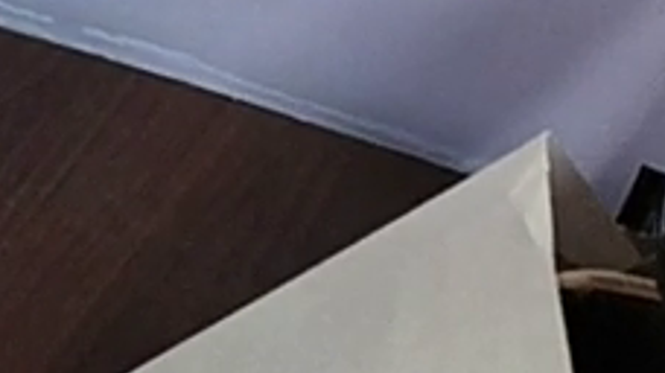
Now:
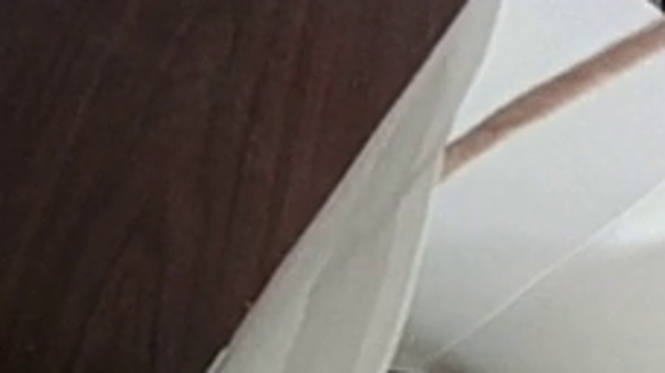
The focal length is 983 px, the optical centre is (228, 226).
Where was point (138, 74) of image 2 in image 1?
[165, 249]
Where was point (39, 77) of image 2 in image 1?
[87, 247]
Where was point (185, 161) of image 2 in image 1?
[188, 312]
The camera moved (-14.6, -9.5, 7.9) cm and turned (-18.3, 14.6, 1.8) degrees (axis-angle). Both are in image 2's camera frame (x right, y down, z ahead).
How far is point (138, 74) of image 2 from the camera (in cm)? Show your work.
Same point in image 1: (165, 249)
Lens distortion: small
Corrected for the turn = (165, 249) rotated by (18.3, -14.6, -1.8) degrees = (-112, -76)
Parallax in x = -112 - 138 = -250 px
Pixels from centre = -112 - 228 = -340 px
Depth = (focal length * move right - pixels from centre * move ahead) / parallax = (983 * (-14.6) - (-340) * 7.9) / (-250) = (-14351.8 - (-2686)) / (-250) = -11665.8 / (-250) = 46.7 cm
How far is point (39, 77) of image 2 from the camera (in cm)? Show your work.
Same point in image 1: (87, 247)
Lens distortion: small
Corrected for the turn = (87, 247) rotated by (18.3, -14.6, -1.8) degrees = (-205, -79)
Parallax in x = -205 - 39 = -244 px
Pixels from centre = -205 - 228 = -433 px
Depth = (focal length * move right - pixels from centre * move ahead) / parallax = (983 * (-14.6) - (-433) * 7.9) / (-244) = (-14351.8 - (-3420.7)) / (-244) = -10931.1 / (-244) = 44.8 cm
